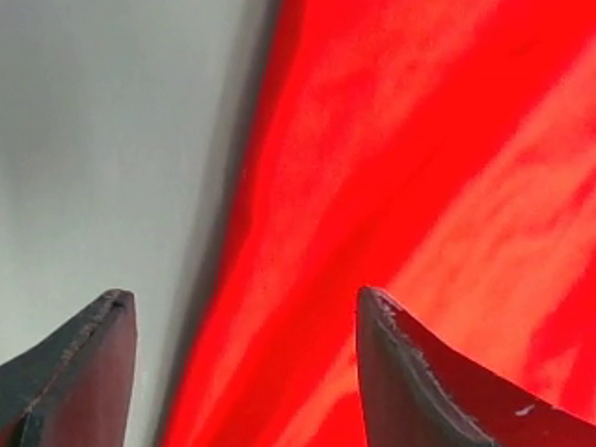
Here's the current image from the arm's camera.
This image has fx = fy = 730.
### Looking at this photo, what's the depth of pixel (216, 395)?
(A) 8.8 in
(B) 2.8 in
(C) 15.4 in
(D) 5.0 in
A

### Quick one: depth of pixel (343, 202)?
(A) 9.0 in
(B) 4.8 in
A

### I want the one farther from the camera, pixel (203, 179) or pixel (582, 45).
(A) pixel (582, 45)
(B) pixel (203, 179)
A

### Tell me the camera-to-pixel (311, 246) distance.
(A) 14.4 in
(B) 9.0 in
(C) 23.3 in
B

